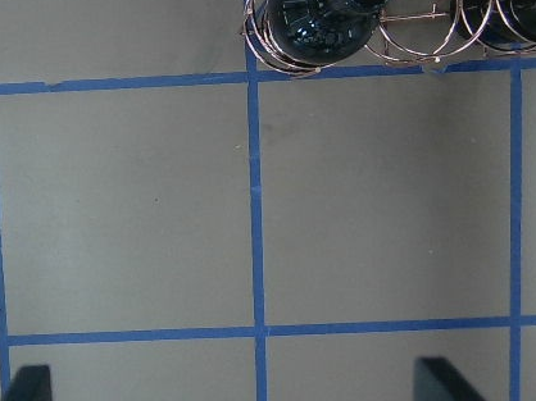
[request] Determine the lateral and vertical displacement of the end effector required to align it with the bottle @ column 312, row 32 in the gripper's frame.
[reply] right: 6.6 cm, up: 11.5 cm
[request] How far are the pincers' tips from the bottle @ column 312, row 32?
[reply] about 25.5 cm
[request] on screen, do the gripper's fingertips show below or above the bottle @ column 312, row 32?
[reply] below
